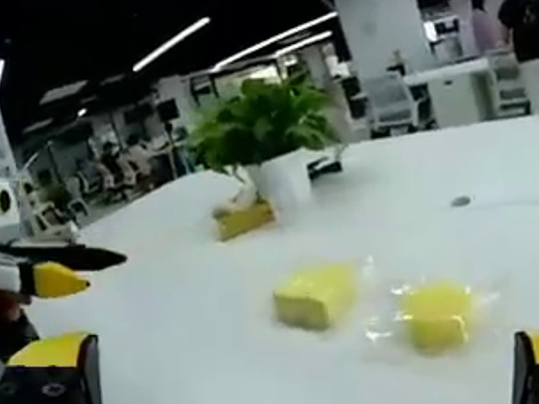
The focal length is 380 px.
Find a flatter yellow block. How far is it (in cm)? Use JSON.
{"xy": [312, 300], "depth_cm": 42.4}
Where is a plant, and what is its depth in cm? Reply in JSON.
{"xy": [257, 126], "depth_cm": 80.0}
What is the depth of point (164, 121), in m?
5.357
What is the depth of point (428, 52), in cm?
537.6
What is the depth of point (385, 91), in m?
3.609
